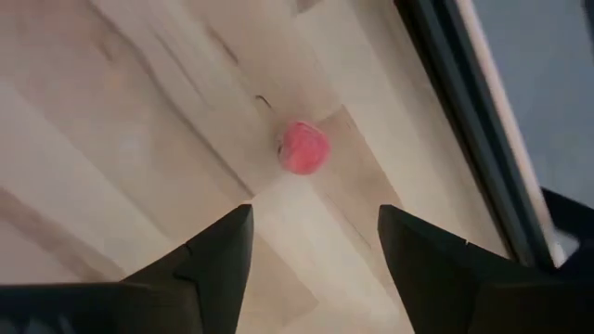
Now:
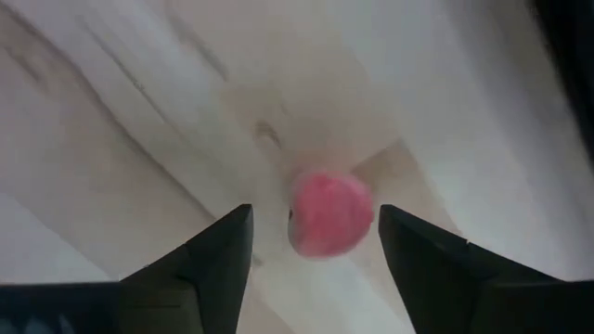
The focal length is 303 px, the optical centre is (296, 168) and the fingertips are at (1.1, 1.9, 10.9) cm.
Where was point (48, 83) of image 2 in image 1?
[118, 62]
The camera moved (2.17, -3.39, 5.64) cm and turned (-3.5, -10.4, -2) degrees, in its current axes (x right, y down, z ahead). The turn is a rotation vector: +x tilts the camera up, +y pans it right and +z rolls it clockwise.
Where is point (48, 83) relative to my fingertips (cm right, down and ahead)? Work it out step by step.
Match in image 1: (118, 62)
Lens distortion: small
Corrected for the turn = (118, 62) rotated by (3.5, 10.4, 2) degrees = (186, 46)
Disparity in x = 186 - 48 = 138 px
Pixels from centre = 186 - 296 = -110 px
Depth = (focal length * move right - pixels from centre * move ahead) / disparity = (303 * 2.17 - (-110) * 5.64) / 138 = (657.51 - (-620.4)) / 138 = 1277.91 / 138 = 9.3 cm
Right of the camera = (x - centre x) * depth / focal length = (48 - 296) * 9.3 / 303 = -7.6 cm
Down from the camera = (y - centre y) * depth / focal length = (83 - 168) * 9.3 / 303 = -2.6 cm
Offset = (right, down, depth) - fingertips = (-7.6, -2.6, 9.3) - (1.1, 1.9, 10.9) = (-8.7, -4.5, -1.6) cm
Between the fingers? no
